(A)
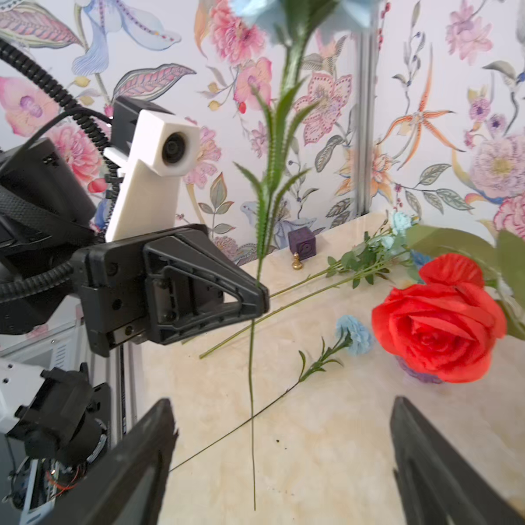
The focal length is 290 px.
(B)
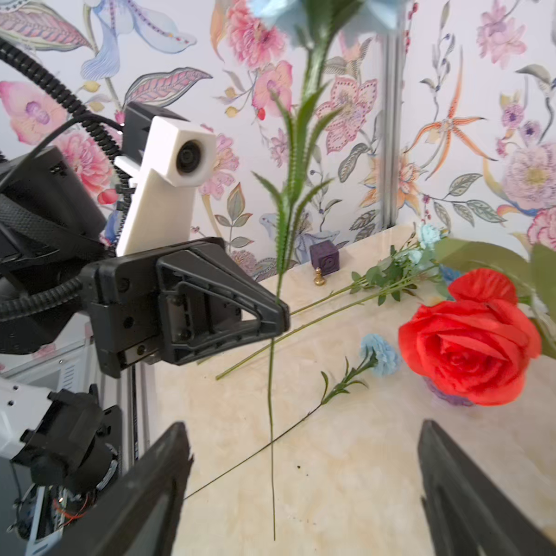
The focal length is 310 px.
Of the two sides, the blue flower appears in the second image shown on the right.
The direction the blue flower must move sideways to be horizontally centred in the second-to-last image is left.
